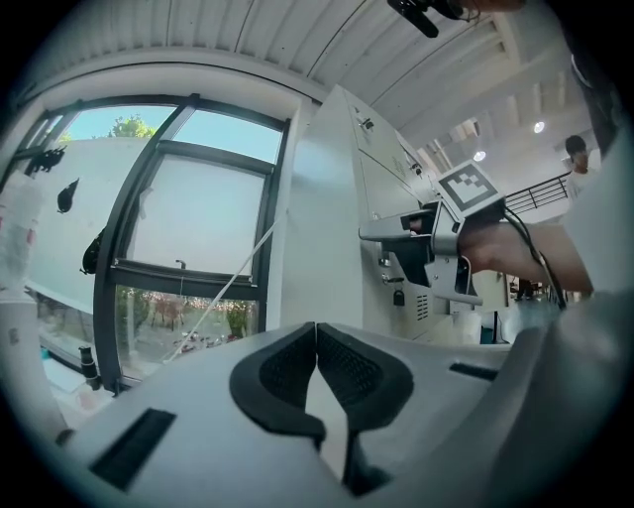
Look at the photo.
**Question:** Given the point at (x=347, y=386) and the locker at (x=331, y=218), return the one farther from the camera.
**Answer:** The locker at (x=331, y=218), I'd say.

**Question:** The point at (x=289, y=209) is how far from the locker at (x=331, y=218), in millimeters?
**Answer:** roughly 353 millimeters

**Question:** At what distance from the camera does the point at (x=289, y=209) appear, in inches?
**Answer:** Somewhere near 25.0 inches.

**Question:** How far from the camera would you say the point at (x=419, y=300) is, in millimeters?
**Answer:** 322 millimeters or so.

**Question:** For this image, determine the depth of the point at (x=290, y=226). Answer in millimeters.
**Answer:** It's about 586 millimeters away.

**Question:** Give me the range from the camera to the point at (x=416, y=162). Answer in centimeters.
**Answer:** The depth is 60.8 centimeters.

